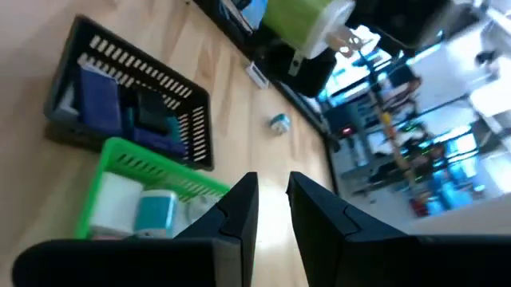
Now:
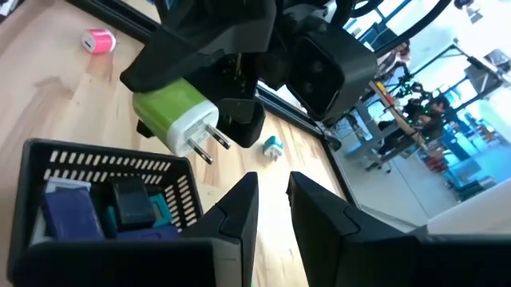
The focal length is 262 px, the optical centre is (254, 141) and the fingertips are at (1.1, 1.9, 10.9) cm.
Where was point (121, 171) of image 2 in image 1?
[147, 82]
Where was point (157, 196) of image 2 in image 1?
[172, 118]
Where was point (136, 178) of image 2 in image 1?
[157, 94]
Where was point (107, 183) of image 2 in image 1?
[131, 90]
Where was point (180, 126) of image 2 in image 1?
out of view
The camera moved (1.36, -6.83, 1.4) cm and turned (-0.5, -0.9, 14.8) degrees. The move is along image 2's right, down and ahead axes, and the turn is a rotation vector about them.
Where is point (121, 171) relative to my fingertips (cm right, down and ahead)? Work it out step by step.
Same point in image 1: (147, 82)
Lens distortion: small
With the camera's turn undone = (147, 82) rotated by (0.5, 0.9, -14.8) degrees = (140, 109)
Parallax in y = 109 - 171 = -62 px
Pixels from centre = 109 - 141 = -32 px
Depth = (focal length * move down - pixels from centre * move ahead) / parallax = (262 * (-6.83) - (-32) * 1.4) / (-62) = (-1789.46 - (-44.8)) / (-62) = -1744.66 / (-62) = 28.1 cm
Right of the camera = (x - centre x) * depth / focal length = (121 - 254) * 28.1 / 262 = -14.3 cm
Down from the camera = (y - centre y) * depth / focal length = (171 - 141) * 28.1 / 262 = 3.2 cm
Offset = (right, down, depth) - fingertips = (-14.3, 3.2, 28.1) - (1.1, 1.9, 10.9) = (-15.4, 1.3, 17.2) cm
If I closed now, would that point be between the fingertips? no
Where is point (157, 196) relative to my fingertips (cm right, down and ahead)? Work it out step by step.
Same point in image 1: (172, 118)
Lens distortion: small
With the camera's turn undone = (172, 118) rotated by (0.5, 0.9, -14.8) degrees = (173, 137)
Parallax in y = 137 - 196 = -59 px
Pixels from centre = 137 - 141 = -4 px
Depth = (focal length * move down - pixels from centre * move ahead) / parallax = (262 * (-6.83) - (-4) * 1.4) / (-59) = (-1789.46 - (-5.6)) / (-59) = -1783.86 / (-59) = 30.2 cm
Right of the camera = (x - centre x) * depth / focal length = (157 - 254) * 30.2 / 262 = -11.2 cm
Down from the camera = (y - centre y) * depth / focal length = (196 - 141) * 30.2 / 262 = 6.3 cm
Offset = (right, down, depth) - fingertips = (-11.2, 6.3, 30.2) - (1.1, 1.9, 10.9) = (-12.3, 4.4, 19.3) cm
If I closed now, would that point be between the fingertips? no
